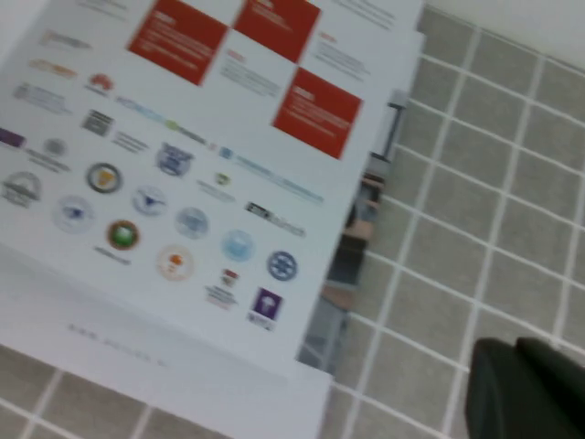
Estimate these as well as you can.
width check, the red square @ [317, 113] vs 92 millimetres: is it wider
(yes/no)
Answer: No
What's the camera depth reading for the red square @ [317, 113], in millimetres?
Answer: 356
